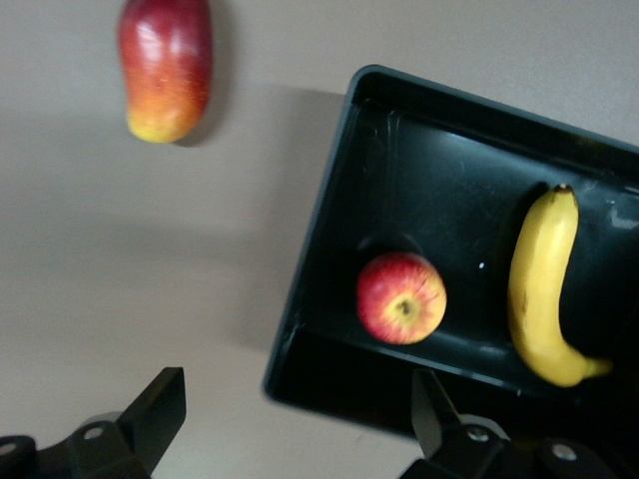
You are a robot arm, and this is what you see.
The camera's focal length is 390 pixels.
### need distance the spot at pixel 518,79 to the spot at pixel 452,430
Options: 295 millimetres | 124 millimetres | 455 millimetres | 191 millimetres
295 millimetres

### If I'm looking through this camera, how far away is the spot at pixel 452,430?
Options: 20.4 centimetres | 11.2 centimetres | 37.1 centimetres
11.2 centimetres

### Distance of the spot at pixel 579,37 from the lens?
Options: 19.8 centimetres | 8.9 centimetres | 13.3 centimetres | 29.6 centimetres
29.6 centimetres

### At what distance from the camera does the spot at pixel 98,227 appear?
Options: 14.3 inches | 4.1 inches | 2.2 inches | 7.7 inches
14.3 inches

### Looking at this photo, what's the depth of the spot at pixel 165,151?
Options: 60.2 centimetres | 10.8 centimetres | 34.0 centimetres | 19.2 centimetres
34.0 centimetres

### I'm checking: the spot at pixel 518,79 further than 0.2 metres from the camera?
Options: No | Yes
Yes

